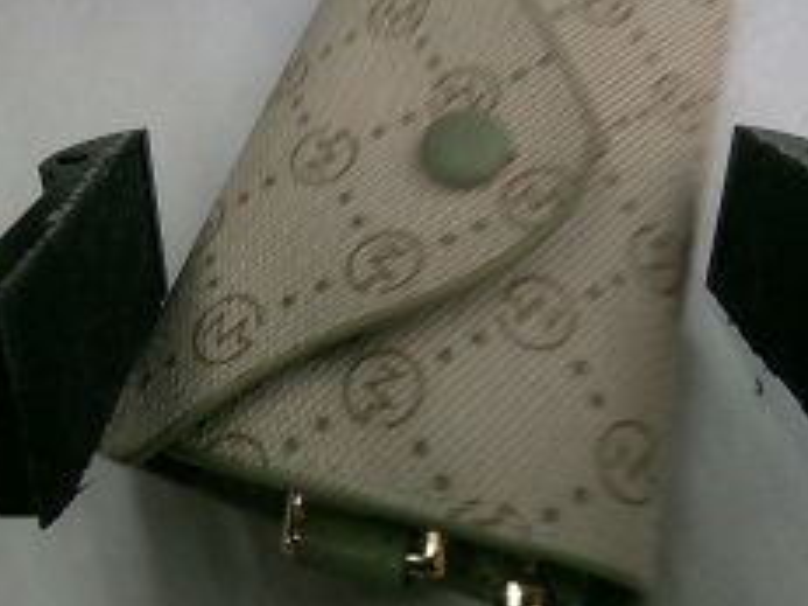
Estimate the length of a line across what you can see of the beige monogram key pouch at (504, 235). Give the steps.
Actual size ≈ 5.7 cm
Endpoints: (251, 134), (677, 305)
Size in the image = √((677 − 251)² + (305 − 134)²) = 459 px
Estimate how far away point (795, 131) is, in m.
0.122
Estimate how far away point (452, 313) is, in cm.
7.8
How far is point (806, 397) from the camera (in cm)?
7.9
